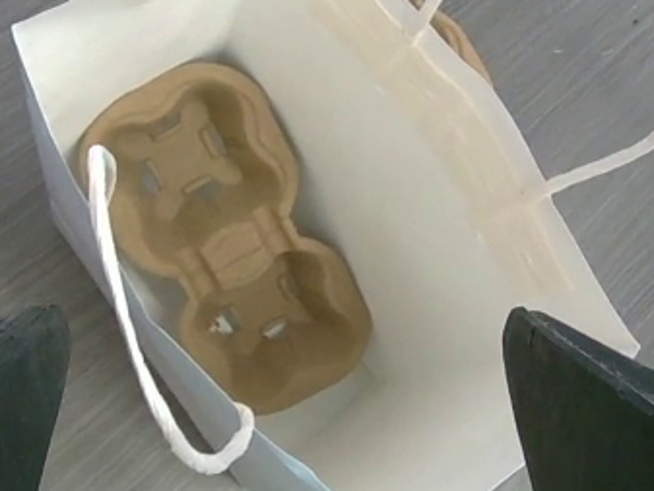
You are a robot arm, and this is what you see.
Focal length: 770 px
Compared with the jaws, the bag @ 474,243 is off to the right.
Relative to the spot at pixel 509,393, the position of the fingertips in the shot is higher.
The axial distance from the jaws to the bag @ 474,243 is 12.1 cm.
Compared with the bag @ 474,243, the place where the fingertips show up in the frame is lower.
